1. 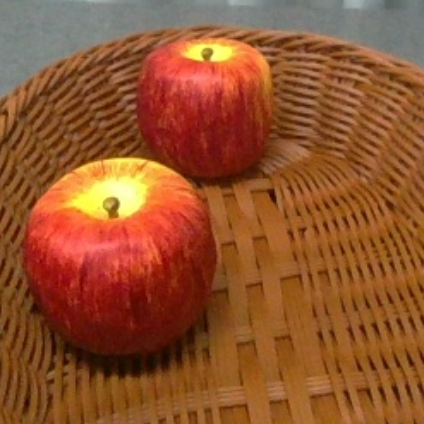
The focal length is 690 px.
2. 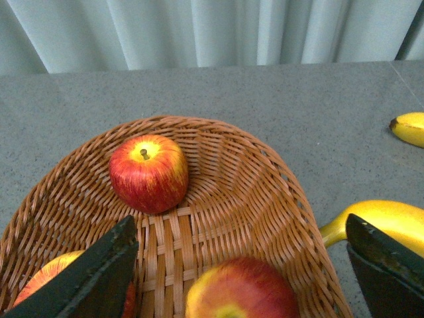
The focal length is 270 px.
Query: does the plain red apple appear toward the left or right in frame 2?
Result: left
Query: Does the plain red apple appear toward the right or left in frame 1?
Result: left
